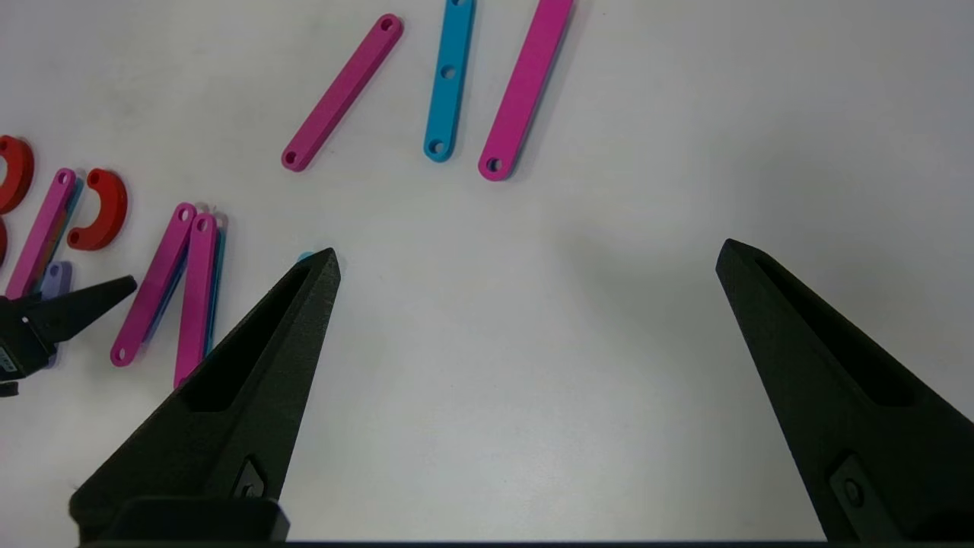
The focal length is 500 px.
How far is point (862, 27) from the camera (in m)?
0.260
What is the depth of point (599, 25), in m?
0.301
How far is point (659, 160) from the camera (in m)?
0.280
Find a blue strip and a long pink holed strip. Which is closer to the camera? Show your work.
Blue strip: at (441, 151), depth ≈ 31.3 cm
Long pink holed strip: at (154, 288), depth ≈ 36.1 cm
Comparison: 31.3 < 36.1
Closer to the camera: blue strip
